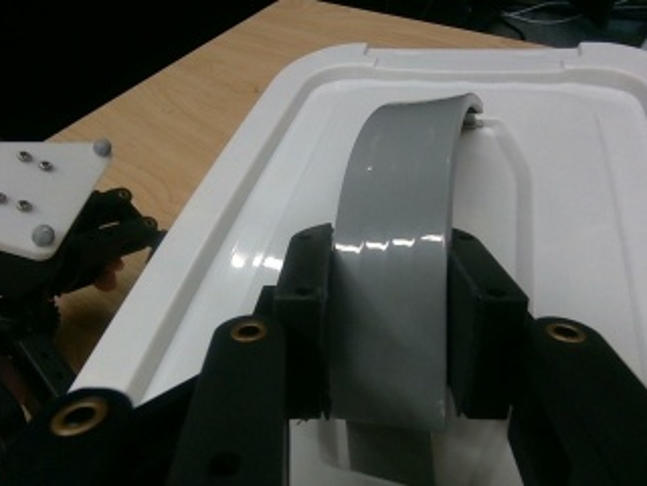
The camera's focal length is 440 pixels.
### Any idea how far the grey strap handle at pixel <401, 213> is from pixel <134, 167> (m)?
roughly 0.366 m

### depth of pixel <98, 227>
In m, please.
roughly 0.230 m

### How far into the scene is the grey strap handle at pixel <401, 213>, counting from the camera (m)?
roughly 0.096 m

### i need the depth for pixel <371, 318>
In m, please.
roughly 0.091 m

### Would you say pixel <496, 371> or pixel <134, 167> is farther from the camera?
pixel <134, 167>

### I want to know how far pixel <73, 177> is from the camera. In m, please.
roughly 0.163 m

